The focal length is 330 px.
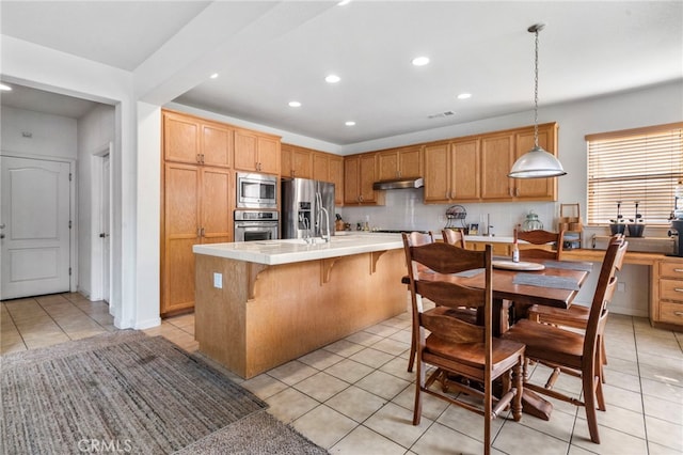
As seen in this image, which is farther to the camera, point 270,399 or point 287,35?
point 287,35

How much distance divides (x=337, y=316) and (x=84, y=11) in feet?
10.3

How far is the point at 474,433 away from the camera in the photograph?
5.77 feet

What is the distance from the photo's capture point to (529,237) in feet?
9.80

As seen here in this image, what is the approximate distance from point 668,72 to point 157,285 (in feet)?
19.1

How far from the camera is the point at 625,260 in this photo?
360 centimetres

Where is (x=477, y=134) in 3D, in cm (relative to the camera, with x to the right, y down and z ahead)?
(208, -142, 496)

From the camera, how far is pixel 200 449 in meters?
1.62

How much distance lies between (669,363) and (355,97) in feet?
13.0

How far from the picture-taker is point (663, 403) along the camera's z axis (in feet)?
6.72

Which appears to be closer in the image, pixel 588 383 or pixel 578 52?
pixel 588 383

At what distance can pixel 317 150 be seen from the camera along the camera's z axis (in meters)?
6.33

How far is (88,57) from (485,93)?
166 inches

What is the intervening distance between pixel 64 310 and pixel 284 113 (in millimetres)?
3858

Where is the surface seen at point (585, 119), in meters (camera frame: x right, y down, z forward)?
(3.14, -1.39, 4.19)

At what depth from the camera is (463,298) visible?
4.91ft

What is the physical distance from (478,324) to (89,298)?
5.26 meters

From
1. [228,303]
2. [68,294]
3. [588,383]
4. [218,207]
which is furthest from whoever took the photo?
[68,294]

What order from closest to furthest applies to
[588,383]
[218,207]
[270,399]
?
[588,383] < [270,399] < [218,207]

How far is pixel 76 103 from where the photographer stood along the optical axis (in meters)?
4.24

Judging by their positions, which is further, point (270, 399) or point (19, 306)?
point (19, 306)

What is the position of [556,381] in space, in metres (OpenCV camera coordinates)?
(1.53, 1.10, 2.32)

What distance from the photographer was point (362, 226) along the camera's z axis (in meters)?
6.62
